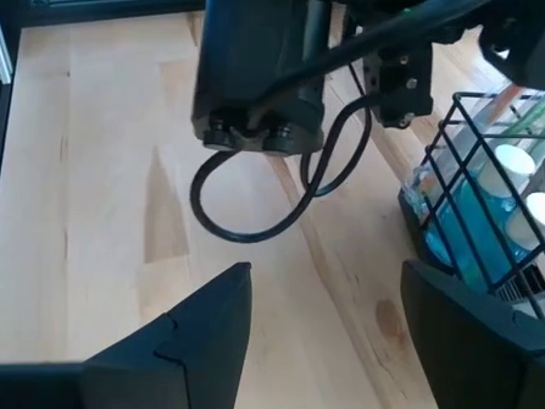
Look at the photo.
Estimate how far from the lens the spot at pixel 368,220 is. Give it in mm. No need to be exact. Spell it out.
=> Three hundred five millimetres
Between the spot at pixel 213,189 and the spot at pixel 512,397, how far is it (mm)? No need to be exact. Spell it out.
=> Two hundred seventy-nine millimetres
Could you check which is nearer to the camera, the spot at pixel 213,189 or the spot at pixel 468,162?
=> The spot at pixel 468,162
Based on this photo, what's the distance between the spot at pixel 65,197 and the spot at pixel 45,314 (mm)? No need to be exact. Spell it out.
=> Ninety-six millimetres
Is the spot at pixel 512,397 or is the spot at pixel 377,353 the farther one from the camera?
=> The spot at pixel 377,353
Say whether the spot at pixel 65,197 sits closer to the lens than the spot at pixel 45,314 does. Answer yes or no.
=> No
